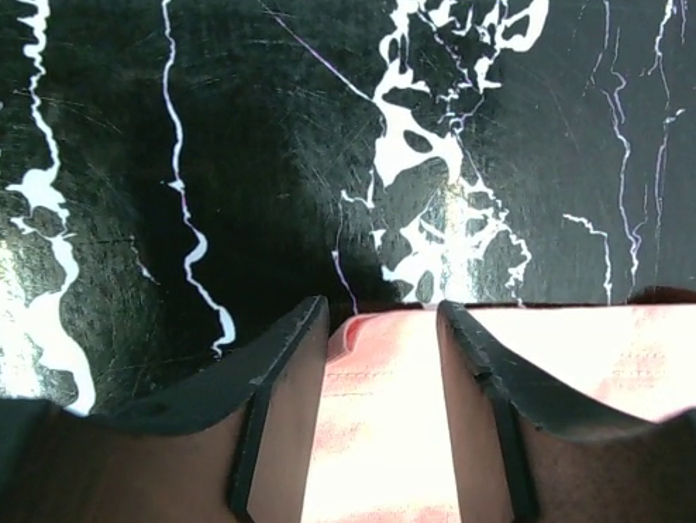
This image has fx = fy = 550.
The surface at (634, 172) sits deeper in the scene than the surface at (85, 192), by 0.052 m.
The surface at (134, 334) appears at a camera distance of 0.139 m.
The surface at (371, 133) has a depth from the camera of 0.147 m.
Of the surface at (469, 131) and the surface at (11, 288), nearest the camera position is the surface at (11, 288).
